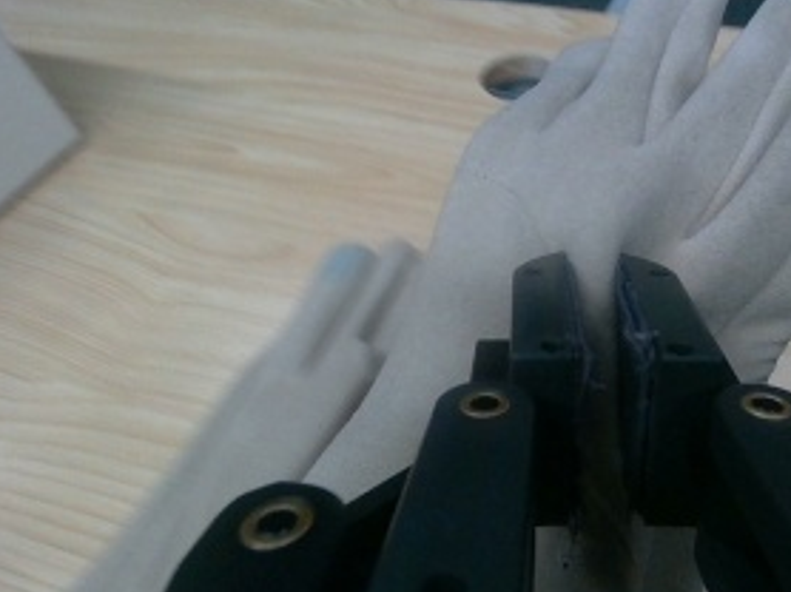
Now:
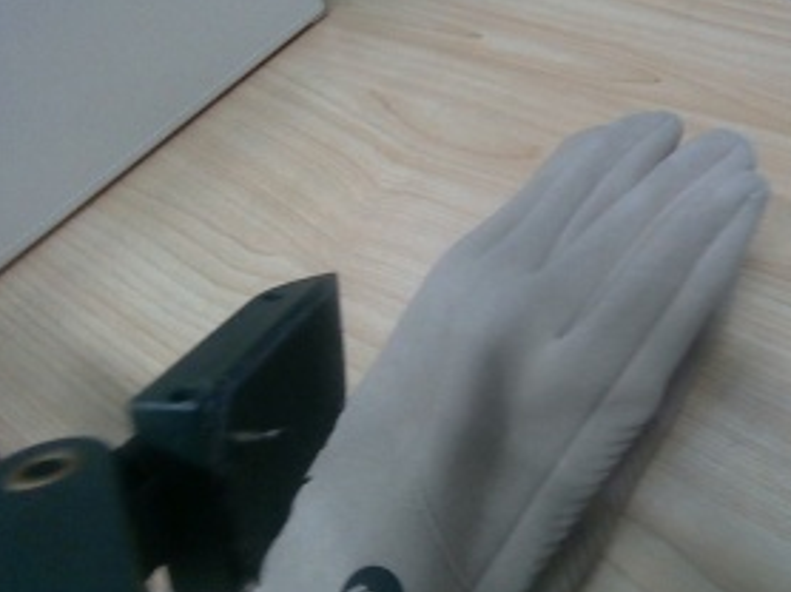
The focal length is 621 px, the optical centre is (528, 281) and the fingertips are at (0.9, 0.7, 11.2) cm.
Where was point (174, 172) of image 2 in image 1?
out of view
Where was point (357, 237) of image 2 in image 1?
[134, 350]
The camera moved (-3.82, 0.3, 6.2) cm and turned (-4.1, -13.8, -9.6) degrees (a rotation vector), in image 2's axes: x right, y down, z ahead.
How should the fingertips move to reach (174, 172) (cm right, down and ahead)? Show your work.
Match in image 1: out of view, so can't triangulate
Estimated depth ≈ 28.5 cm
Right of the camera ≈ -16.4 cm
Down from the camera ≈ -5.0 cm
From the fingertips = (right, down, depth) - fingertips = (-16.4, -5.0, 28.5) - (0.9, 0.7, 11.2) = (-17.3, -5.7, 17.3) cm
Would closing now pinch that exact spot? no
